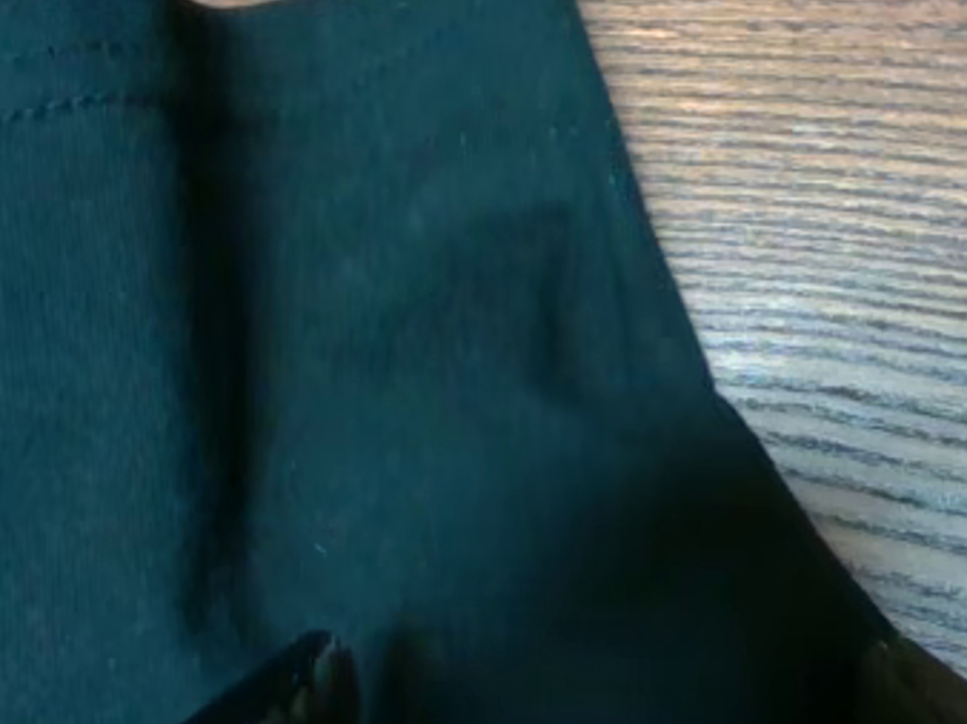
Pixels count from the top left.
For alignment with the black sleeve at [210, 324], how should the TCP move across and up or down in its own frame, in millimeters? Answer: left: 48 mm, up: 26 mm
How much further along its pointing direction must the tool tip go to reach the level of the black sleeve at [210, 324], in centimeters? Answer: 3 cm
